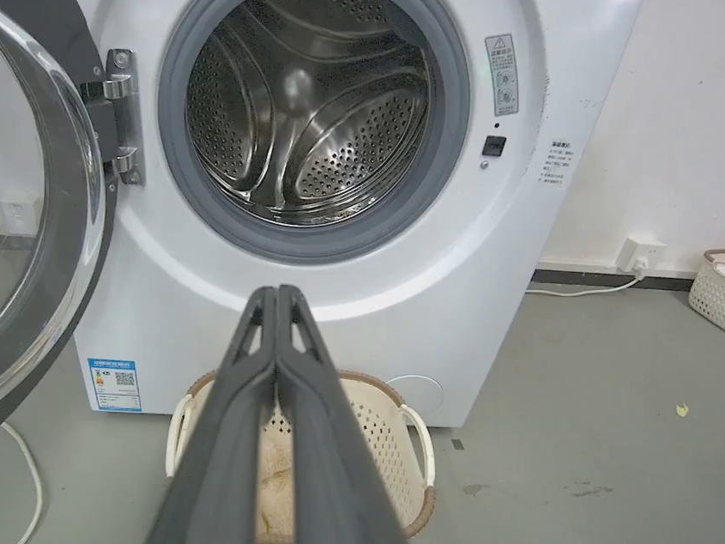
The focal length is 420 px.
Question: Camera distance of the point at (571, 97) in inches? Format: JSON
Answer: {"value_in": 18.6}

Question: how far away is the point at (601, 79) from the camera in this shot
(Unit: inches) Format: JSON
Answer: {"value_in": 18.5}

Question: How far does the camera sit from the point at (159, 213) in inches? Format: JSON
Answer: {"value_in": 18.8}

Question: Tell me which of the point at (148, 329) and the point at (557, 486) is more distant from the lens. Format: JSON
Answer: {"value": "point at (557, 486)"}

